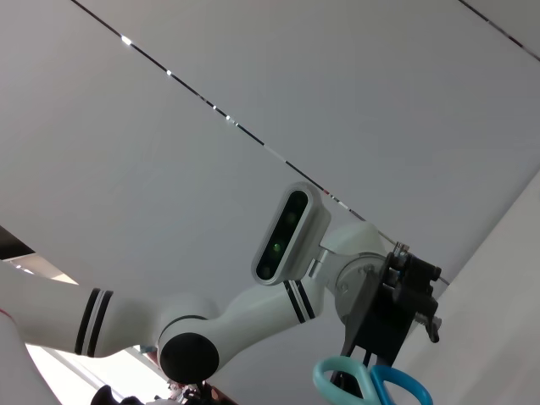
Find the depth of the surface at <64, 235>. Tell me briefly.
Estimated at 957 mm.

Is the surface at <445, 355> located more distant from the camera compared to the surface at <186, 146>?
no

Does the surface at <77, 24> sit beyond the 700 mm mark from the camera?
yes

Please compute the straight-line distance between the surface at <269, 211> and the surface at <445, 223>. Tell me briefly.
About 320 mm, straight-line.

Let me check the distance from the surface at <233, 264> to the surface at <445, 355>. Tell me briefly.
That's roughly 395 mm.

quick q: the surface at <445, 223> under 500 mm from the cam?
no

What's the range from the camera to the surface at <269, 211>? Tell me briefly.
About 939 mm.

